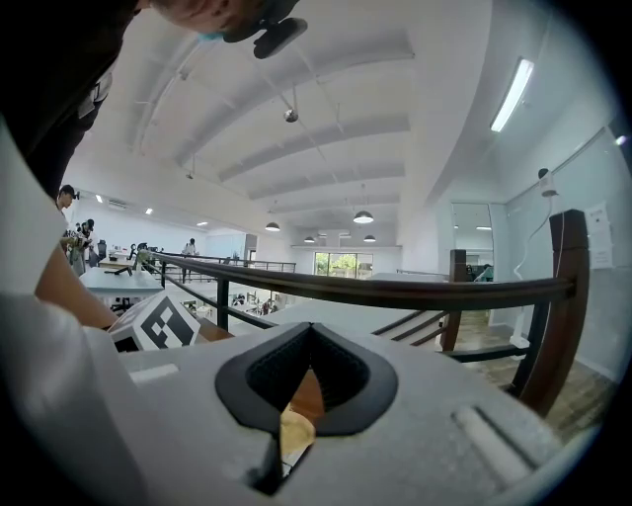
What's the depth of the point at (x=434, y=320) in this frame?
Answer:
1391 millimeters
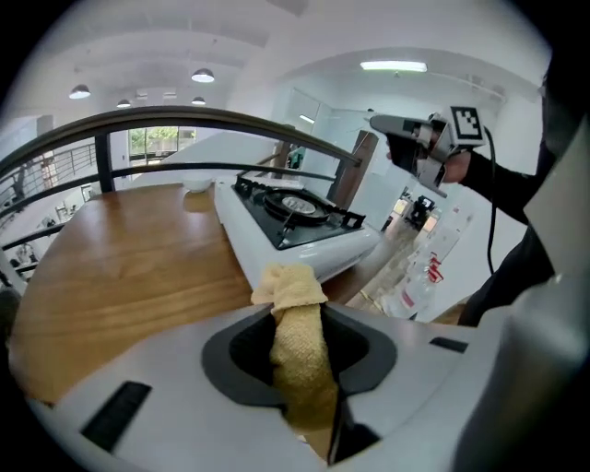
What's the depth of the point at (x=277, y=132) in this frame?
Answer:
589 millimeters
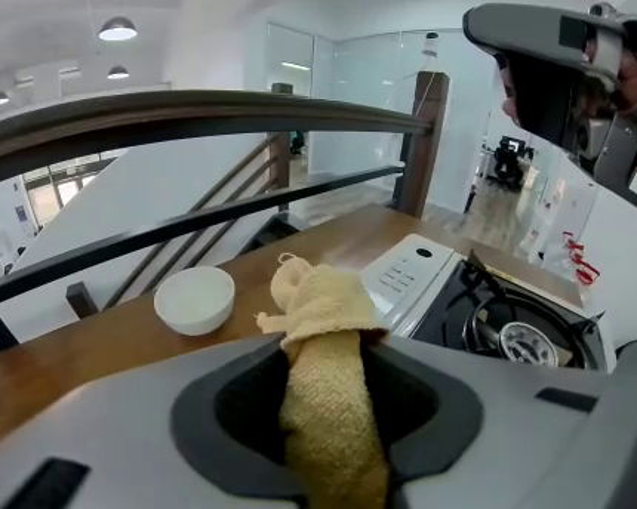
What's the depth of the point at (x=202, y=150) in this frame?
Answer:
1591 millimeters
